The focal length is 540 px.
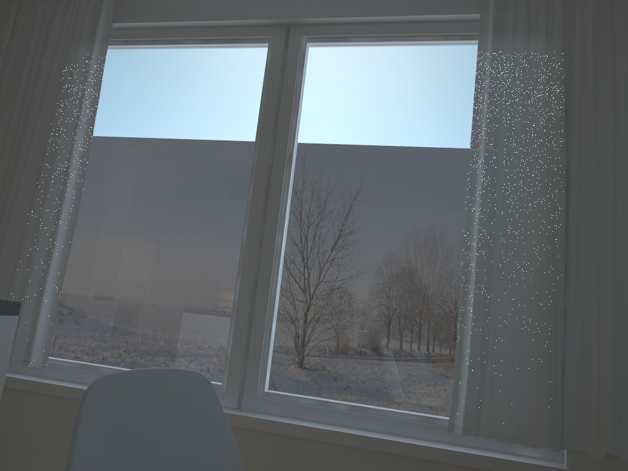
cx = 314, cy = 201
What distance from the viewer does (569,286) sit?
212cm

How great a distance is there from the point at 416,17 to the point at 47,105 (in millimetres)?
1987

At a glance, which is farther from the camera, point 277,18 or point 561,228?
point 277,18

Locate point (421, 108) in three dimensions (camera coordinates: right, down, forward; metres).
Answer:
(0.51, -0.44, 2.61)

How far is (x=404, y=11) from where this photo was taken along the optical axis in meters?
2.64

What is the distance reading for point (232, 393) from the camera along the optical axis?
249 cm

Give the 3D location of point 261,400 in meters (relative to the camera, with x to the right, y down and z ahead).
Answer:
(-0.24, 0.90, 2.45)

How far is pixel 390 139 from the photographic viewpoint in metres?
2.61

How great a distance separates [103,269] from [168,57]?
1.20 meters

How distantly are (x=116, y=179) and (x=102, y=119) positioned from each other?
0.38 metres

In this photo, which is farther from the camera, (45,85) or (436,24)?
(45,85)

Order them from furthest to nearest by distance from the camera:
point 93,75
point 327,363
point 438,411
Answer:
point 93,75
point 327,363
point 438,411

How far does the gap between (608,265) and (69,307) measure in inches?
99.4

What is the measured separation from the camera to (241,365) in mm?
2506

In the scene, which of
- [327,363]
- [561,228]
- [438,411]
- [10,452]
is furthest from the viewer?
[10,452]

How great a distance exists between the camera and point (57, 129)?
9.39ft

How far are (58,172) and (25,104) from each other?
18.6 inches

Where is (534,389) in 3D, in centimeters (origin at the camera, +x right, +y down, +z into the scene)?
(83, 71, 204)

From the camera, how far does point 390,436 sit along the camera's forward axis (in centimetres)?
226

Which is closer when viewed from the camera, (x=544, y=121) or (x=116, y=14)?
(x=544, y=121)

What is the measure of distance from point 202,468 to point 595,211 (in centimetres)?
188

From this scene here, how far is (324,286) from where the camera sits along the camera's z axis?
253cm

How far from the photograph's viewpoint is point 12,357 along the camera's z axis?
8.44 ft
